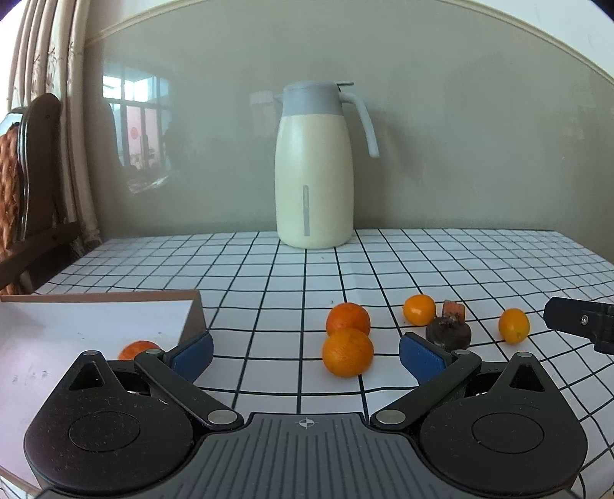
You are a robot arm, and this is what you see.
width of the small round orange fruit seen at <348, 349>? I'd estimate 0.039 meters.
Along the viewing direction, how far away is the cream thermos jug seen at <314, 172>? Approximately 0.412 meters.
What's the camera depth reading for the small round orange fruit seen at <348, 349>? 0.200 meters or so.
